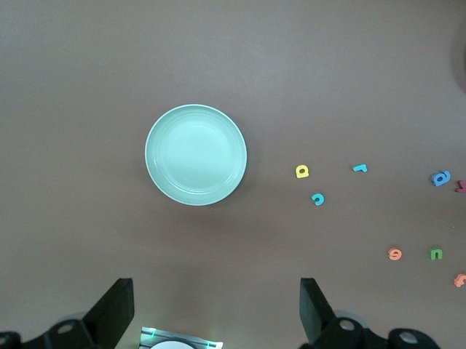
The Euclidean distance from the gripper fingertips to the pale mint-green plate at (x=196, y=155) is forty-two centimetres.
